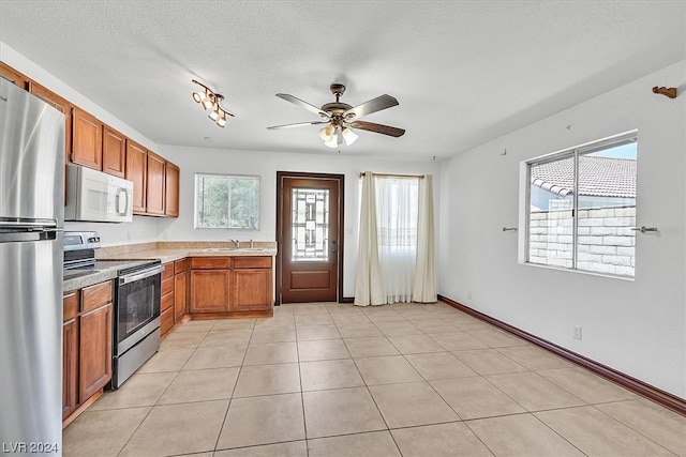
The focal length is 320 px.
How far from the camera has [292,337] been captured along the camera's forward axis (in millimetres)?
3660

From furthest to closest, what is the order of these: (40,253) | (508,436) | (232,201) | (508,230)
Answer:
(232,201) → (508,230) → (508,436) → (40,253)

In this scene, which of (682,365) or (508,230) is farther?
(508,230)

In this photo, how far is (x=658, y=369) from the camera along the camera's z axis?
2.40 m

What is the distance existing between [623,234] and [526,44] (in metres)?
1.85

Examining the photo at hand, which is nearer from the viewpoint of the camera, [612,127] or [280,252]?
[612,127]

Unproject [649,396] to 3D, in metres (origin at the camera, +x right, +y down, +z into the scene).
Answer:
(2.30, 1.26, 2.41)

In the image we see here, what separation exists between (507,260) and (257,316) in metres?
3.39

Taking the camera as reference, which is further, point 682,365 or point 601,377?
point 601,377

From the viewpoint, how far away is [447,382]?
262 cm

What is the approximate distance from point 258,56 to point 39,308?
195 centimetres

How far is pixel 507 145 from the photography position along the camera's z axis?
404 cm

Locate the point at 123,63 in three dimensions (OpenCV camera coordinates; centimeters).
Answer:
(-164, -124, 240)

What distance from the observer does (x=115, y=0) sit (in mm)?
1737

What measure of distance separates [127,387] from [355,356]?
1912 millimetres

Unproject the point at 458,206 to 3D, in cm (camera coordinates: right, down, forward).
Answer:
(186, -36, 516)

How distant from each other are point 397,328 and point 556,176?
2.53 meters

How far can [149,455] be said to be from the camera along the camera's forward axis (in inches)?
69.5

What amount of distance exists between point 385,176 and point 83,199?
3987 mm

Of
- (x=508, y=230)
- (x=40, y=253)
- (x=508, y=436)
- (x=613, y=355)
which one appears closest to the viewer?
(x=40, y=253)

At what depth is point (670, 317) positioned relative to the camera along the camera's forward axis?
7.66 ft

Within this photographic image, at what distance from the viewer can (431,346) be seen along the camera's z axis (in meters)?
3.43

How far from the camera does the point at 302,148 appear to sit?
487 cm
